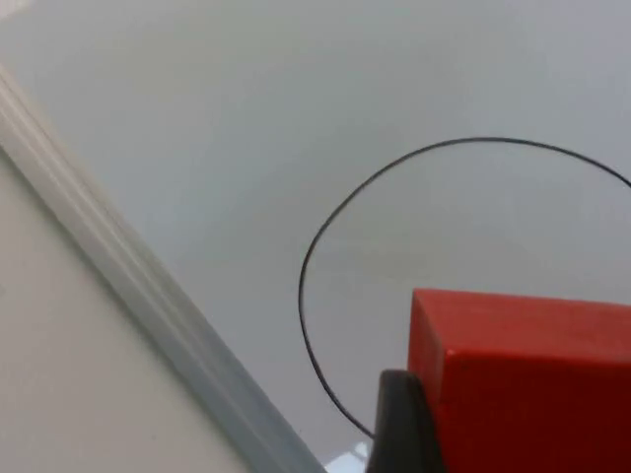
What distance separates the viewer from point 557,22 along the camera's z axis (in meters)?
0.203

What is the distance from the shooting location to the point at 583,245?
0.648 ft

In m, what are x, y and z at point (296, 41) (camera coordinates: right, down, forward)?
(-0.006, -0.072, 0.204)

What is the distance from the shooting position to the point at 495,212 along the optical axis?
0.199m

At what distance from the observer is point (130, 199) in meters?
0.200

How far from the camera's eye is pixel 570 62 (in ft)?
0.663

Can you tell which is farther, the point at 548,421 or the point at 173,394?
the point at 173,394

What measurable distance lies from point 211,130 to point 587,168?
125mm

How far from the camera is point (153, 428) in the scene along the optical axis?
0.199 meters

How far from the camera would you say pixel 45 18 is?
20.4cm

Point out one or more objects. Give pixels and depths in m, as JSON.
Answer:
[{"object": "red cube", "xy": [531, 384], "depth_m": 0.097}]

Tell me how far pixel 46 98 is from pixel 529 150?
161mm

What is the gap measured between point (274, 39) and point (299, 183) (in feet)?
0.163

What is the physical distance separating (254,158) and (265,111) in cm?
1.6

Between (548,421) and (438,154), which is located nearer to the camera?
(548,421)

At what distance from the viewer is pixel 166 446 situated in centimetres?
19.9

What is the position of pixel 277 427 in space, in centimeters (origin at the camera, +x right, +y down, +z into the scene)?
(-1.2, 5.6, 19.4)
